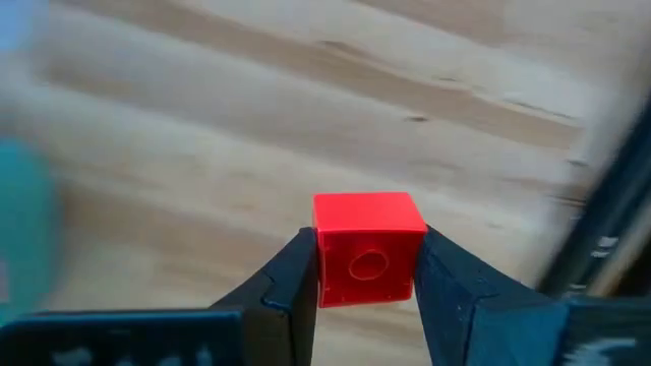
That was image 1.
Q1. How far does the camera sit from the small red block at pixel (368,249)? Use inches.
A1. About 3.7 in from the camera.

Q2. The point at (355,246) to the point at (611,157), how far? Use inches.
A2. My estimate is 8.0 in.

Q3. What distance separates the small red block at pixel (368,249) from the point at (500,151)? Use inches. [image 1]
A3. ~5.9 in

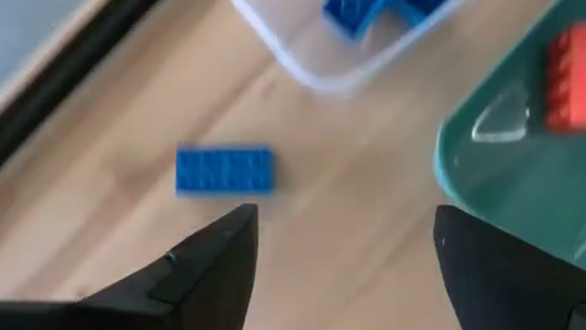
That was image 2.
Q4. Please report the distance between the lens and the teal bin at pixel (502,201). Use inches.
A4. It's about 10.3 in away.

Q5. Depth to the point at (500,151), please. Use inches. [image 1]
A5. It's about 8.0 in away.

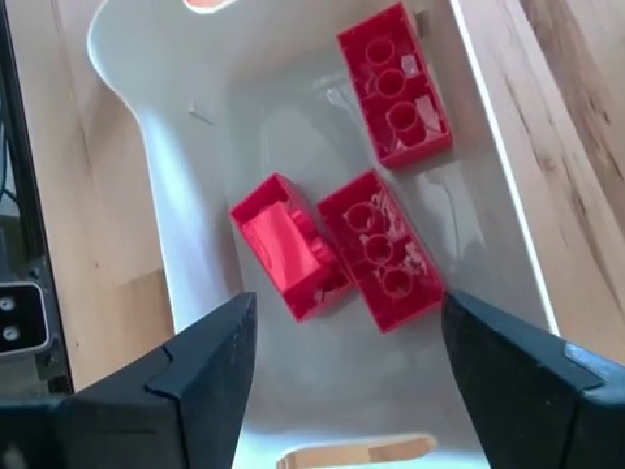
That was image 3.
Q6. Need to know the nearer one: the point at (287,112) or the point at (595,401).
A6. Should be the point at (595,401).

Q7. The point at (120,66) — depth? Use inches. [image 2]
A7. 11.9 in, roughly.

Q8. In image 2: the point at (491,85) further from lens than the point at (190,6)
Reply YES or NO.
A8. NO

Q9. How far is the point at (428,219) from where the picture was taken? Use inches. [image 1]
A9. Depth: 8.6 in.

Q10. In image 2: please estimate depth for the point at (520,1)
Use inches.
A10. Roughly 10.6 in.

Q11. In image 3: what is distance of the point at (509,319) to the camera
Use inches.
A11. Its depth is about 3.4 in.

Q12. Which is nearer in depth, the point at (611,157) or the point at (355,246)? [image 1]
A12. I'd say the point at (355,246).

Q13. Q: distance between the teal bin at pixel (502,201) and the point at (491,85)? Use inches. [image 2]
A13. 3.1 in

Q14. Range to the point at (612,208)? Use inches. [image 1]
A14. That's 7.9 in.

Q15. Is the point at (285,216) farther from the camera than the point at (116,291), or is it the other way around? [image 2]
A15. That's the point at (285,216).

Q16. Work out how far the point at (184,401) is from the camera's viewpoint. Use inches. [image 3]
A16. 2.4 in.

